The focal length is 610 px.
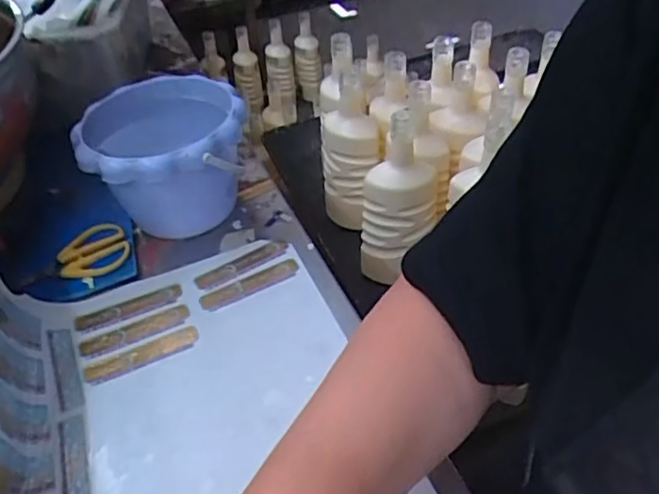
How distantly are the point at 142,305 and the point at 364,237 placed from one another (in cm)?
39.4

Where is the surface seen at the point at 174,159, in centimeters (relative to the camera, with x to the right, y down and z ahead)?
(-12.9, -7.3, 51.9)

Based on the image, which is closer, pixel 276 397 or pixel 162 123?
pixel 276 397

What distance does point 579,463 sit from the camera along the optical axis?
27.8cm

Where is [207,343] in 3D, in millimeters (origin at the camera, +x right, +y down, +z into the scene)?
(-101, 81, 517)

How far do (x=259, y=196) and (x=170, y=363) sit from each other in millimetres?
222

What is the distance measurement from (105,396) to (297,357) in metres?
0.152

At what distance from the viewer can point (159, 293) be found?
0.564 meters

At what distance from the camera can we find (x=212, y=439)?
17.62 inches

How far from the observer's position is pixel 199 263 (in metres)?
0.590

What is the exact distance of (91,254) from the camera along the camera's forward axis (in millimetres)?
594

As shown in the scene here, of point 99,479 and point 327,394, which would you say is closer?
point 327,394

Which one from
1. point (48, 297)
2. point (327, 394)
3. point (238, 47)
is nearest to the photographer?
point (327, 394)

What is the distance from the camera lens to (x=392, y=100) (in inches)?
37.38

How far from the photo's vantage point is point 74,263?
590 millimetres

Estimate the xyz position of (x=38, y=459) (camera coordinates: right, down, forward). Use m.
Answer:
(-0.210, 0.153, 0.451)

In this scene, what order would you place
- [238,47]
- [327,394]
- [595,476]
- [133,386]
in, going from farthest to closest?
[238,47] → [133,386] → [327,394] → [595,476]

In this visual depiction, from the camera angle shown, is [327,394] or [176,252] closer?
[327,394]

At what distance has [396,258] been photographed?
0.864 metres

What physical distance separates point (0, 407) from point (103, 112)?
31.4cm

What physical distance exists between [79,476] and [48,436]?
49 millimetres

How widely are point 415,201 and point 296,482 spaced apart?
0.578m

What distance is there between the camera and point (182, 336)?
0.527 metres
